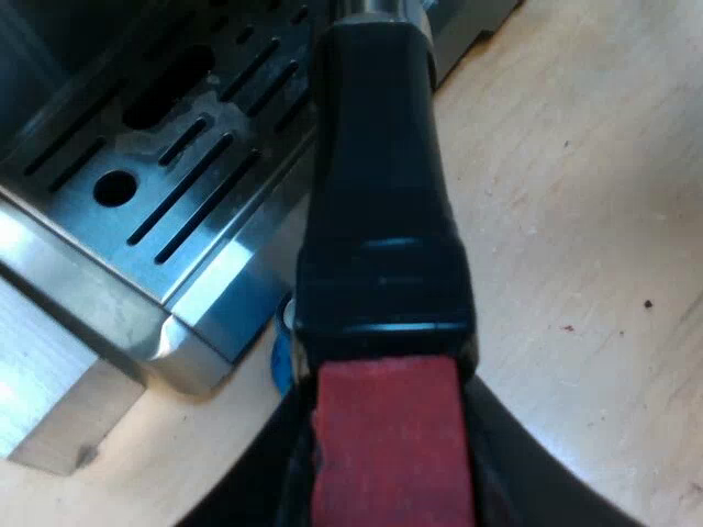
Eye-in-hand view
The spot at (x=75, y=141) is 57 millimeters above the work surface.
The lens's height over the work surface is 297 millimeters.
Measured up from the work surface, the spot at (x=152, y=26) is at 57 millimeters.
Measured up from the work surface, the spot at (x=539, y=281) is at 0 millimeters.
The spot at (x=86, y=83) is 57 millimeters above the work surface.
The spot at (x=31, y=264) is 52 millimeters above the work surface.
